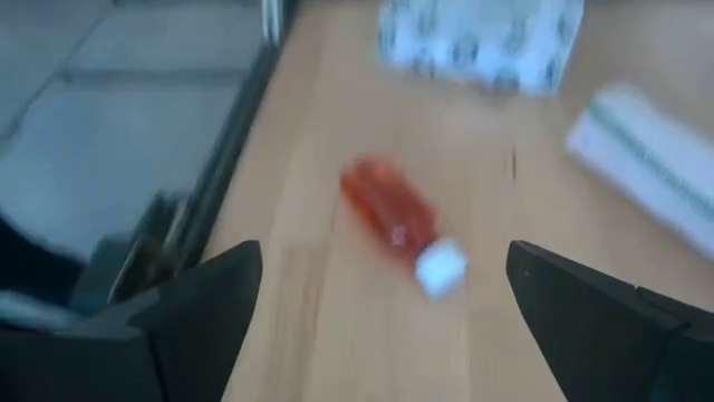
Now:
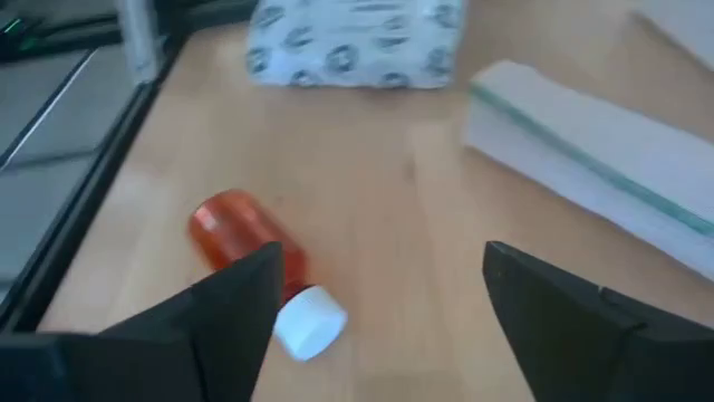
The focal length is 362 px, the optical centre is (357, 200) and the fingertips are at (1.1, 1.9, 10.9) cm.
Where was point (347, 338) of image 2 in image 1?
[463, 283]
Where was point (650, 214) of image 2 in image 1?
out of view
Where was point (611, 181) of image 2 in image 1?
[704, 207]
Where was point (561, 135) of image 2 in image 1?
[667, 164]
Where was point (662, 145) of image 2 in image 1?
out of view
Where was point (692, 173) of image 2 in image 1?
out of view
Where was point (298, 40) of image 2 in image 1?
[424, 29]
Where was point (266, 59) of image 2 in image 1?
[395, 41]
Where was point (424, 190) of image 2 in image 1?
[527, 183]
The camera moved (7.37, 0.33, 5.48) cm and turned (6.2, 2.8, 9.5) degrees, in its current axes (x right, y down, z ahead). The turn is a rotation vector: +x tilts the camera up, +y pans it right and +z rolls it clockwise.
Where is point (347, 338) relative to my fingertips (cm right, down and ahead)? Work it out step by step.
Match in image 1: (463, 283)
Lens distortion: small
Without the rotation = (463, 283) rotated by (-6.2, -2.8, -9.5) degrees = (462, 306)
Shift in x = 462 − 347 = 115 px
Pixels from centre = 462 − 357 = 105 px
Depth = (focal length × move right − pixels from centre × move ahead) / shift = (362 × 7.37 − 105 × 5.48) / 115 = (2667.94 − 575.4) / 115 = 2092.54 / 115 = 18.2 cm
Right of the camera = (x − centre x) × depth / focal length = (347 − 357) × 18.2 / 362 = -0.5 cm
Down from the camera = (y − centre y) × depth / focal length = (338 − 200) × 18.2 / 362 = 6.9 cm
Offset = (right, down, depth) − fingertips = (-0.5, 6.9, 18.2) − (1.1, 1.9, 10.9) = (-1.6, 5.0, 7.3) cm
Would closing now pinch that exact spot? no
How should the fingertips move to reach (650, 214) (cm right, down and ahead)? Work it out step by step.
Match in image 1: out of view, so can't triangulate
Depth by eye ≈ 16.1 cm
Right of the camera ≈ 13.3 cm
Down from the camera ≈ 0.6 cm
Offset = (right, down, depth) − fingertips = (13.3, 0.6, 16.1) − (1.1, 1.9, 10.9) = (12.2, -1.3, 5.2) cm
Would closing now pinch that exact spot? no
